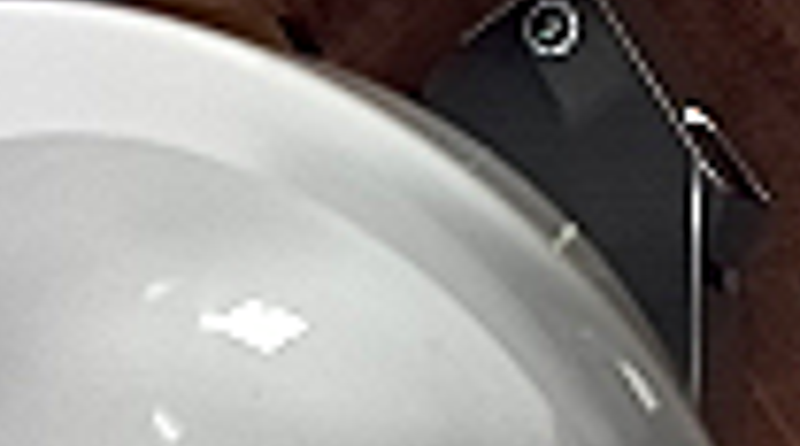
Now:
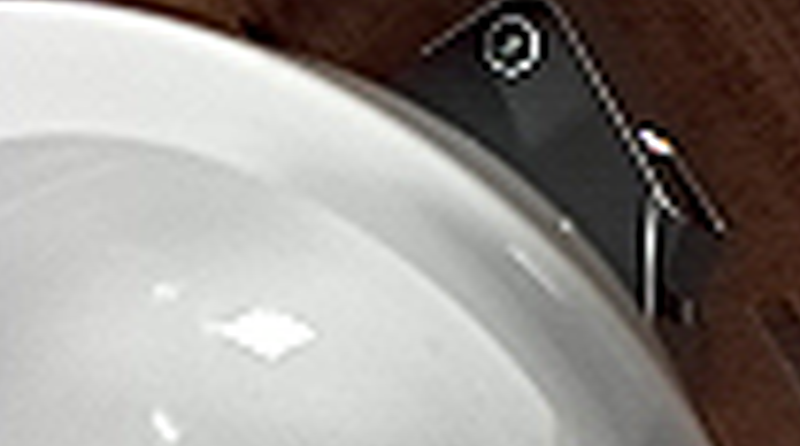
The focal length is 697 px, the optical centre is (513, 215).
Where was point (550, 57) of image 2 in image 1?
[588, 37]
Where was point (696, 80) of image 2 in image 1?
[731, 55]
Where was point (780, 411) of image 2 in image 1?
out of view
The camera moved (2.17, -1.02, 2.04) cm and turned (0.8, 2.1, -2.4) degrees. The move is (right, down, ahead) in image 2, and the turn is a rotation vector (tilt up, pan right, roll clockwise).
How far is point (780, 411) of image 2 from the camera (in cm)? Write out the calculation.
Same point in image 1: out of view, so can't triangulate
Estimated depth ≈ 91.0 cm
